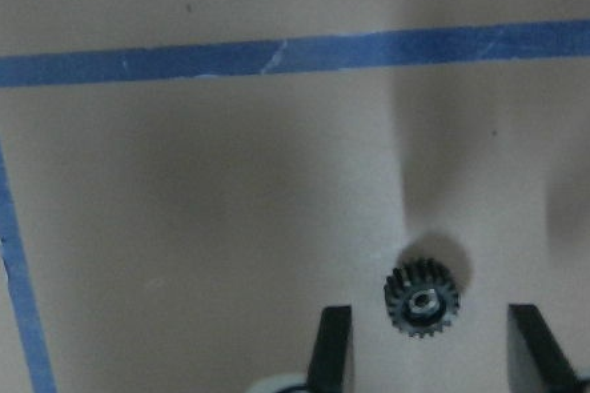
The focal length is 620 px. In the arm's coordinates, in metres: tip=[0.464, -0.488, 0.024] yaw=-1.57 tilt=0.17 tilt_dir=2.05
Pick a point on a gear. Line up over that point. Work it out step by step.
Gear: at (421, 292)
Going straight down, the gripper lands at: (436, 292)
Error right in the picture ≈ -0.004 m
Error up in the picture ≈ 0.000 m
Picture right, in the arm's axes = (cos(yaw), sin(yaw)) = (cos(-1.57), sin(-1.57)) = (0.001, -1.000)
Picture up, in the arm's axes = (-sin(yaw), cos(yaw)) = (1.000, 0.001)
Move = error right · picture right + error up · picture up = -0.004 · (0.001, -1.000) + 0.000 · (1.000, 0.001) = (0.000, 0.004) m
Target = tip + move = (0.464, -0.488) + (0.000, 0.004) = (0.464, -0.484) m
Length of the move = √(0.000² + 0.004²) = 0.004 m
Already lined up (within 0.02 m)? 0.004 < 0.02, so yes
